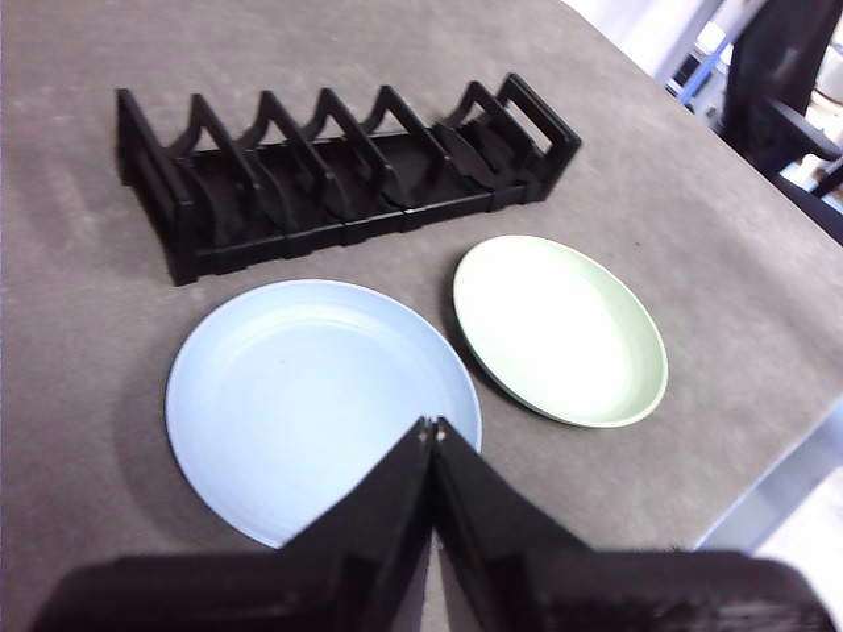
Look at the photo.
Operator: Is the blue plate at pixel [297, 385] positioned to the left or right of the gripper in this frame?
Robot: Left.
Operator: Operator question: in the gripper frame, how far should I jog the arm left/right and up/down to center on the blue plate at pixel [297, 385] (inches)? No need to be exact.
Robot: Left by 4 inches and down by 4 inches.
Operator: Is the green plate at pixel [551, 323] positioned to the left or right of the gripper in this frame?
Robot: Right.
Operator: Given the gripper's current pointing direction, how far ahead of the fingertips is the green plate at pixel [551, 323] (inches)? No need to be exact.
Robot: About 15 inches.
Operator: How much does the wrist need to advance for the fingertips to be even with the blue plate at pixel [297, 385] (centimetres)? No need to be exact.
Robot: About 25 centimetres.
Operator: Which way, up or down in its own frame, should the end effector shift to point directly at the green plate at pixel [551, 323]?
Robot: Down.
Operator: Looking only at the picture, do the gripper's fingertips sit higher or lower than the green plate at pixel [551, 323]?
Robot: Lower.
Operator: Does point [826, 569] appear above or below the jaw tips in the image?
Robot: Below.
